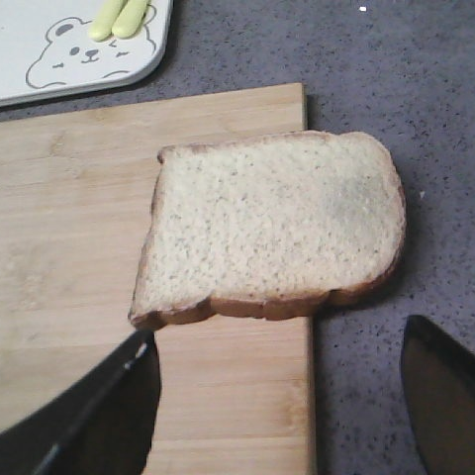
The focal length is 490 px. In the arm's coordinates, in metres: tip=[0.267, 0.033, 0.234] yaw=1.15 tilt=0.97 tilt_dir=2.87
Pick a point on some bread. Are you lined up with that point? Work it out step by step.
Bread: at (274, 227)
Where the gripper would land if lowered vertically: (349, 452)
Error right in the picture ≈ -0.025 m
Error up in the picture ≈ 0.102 m
Picture right, in the arm's axes = (cos(yaw), sin(yaw)) = (cos(1.15), sin(1.15)) = (0.408, 0.913)
Picture up, in the arm's axes = (-sin(yaw), cos(yaw)) = (-0.913, 0.408)
Move = error right × picture right + error up × picture up = -0.025 × (0.408, 0.913) + 0.102 × (-0.913, 0.408) = (-0.103, 0.019) m
Target = tip + move = (0.267, 0.033) + (-0.103, 0.019) = (0.164, 0.052) m
Length of the move = √((-0.103)² + 0.019²) = 0.105 m
Lined up (within 0.02 m)? 0.105 ≥ 0.02, so no
